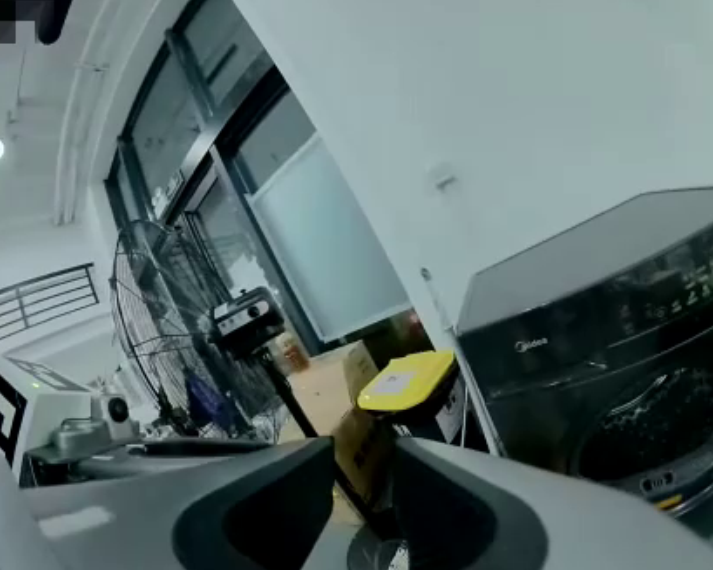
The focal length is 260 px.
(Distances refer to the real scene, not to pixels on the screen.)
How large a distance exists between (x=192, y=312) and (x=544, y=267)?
9.999ft

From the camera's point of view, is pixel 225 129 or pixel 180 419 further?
pixel 180 419

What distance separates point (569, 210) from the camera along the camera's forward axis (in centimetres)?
80.0

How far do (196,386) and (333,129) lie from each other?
106.19 inches

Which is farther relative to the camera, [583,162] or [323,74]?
[323,74]

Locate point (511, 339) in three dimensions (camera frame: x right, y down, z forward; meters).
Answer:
(0.223, 0.074, 0.339)

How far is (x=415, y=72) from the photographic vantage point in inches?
36.44

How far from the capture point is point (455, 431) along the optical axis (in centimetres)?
92.8

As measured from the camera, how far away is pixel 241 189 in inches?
74.75

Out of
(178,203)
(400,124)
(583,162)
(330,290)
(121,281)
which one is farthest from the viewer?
(121,281)

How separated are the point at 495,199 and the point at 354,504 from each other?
48.54 inches

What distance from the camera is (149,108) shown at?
247.4 cm

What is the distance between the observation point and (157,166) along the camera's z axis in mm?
2580

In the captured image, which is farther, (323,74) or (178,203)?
(178,203)

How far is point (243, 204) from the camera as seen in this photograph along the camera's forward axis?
185.7 cm

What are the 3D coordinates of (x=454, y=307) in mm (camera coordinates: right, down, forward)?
(419, 93, 1087)

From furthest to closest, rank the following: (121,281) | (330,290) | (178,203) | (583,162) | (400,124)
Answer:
(121,281)
(178,203)
(330,290)
(400,124)
(583,162)

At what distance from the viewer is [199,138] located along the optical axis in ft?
6.172

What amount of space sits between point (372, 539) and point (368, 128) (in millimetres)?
1744

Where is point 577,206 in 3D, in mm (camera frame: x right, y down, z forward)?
(799, -304, 782)

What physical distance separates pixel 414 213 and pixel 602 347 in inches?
35.50

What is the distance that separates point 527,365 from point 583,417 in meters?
0.136

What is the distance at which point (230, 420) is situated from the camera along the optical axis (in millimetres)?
2407
